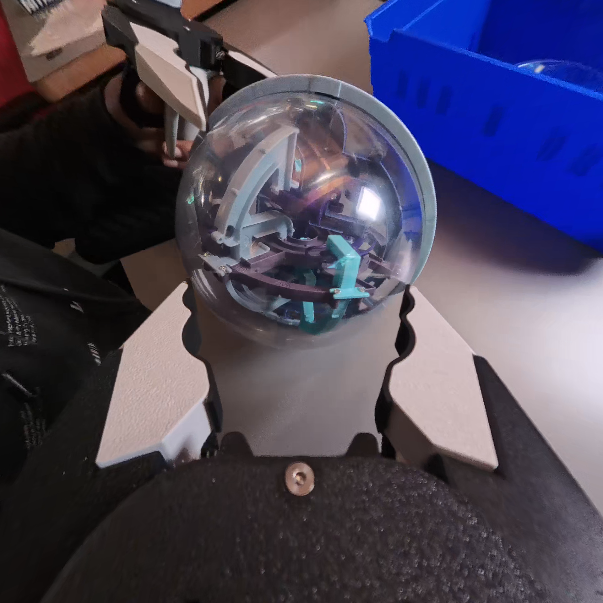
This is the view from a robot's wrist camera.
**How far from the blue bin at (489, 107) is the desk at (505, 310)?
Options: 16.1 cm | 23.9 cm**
16.1 cm

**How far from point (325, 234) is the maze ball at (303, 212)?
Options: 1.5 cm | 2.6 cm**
1.5 cm

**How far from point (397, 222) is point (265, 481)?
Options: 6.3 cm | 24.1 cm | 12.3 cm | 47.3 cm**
12.3 cm

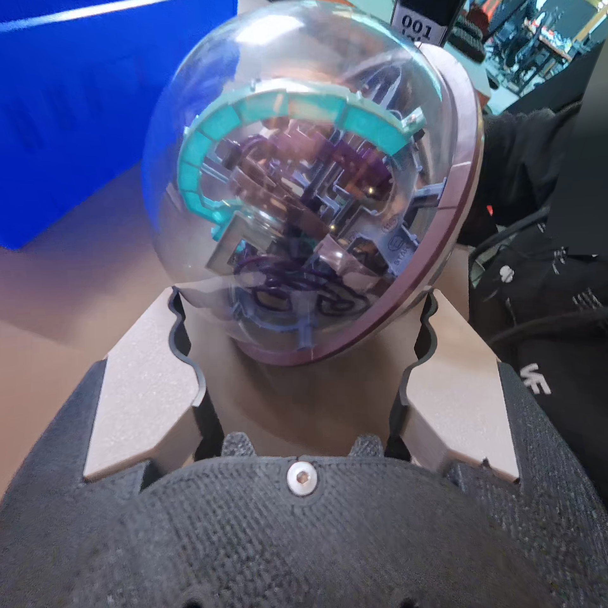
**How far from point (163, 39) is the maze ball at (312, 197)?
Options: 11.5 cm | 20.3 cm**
20.3 cm

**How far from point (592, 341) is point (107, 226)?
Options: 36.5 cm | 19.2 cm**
36.5 cm

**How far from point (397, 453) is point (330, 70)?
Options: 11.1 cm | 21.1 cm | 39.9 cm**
21.1 cm

